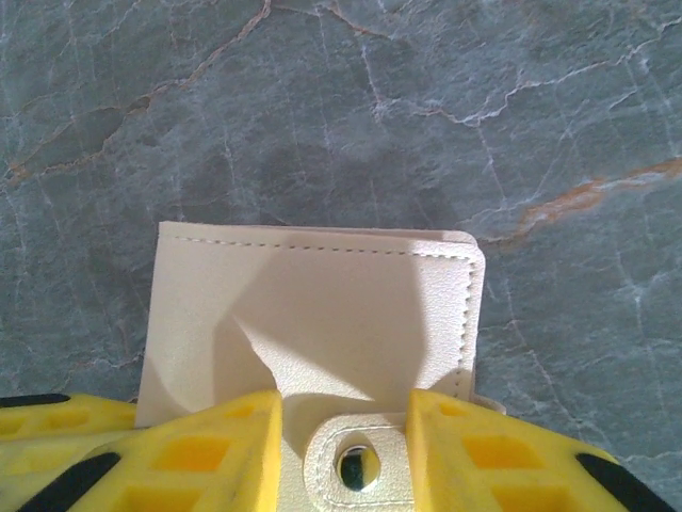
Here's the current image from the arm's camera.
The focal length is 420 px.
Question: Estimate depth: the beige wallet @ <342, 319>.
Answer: The z-distance from the camera to the beige wallet @ <342, 319> is 96 mm.

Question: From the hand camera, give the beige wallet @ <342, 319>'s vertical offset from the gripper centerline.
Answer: In tool coordinates, the vertical delta from the gripper's pointing axis to the beige wallet @ <342, 319> is 17 mm up.

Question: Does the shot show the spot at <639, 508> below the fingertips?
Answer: Yes.

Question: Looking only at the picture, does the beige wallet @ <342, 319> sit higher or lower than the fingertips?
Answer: In the picture, the beige wallet @ <342, 319> appears higher than the fingertips.

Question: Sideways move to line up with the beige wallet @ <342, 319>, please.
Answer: The side offset from the fingertips to the beige wallet @ <342, 319> works out to 1 mm left.

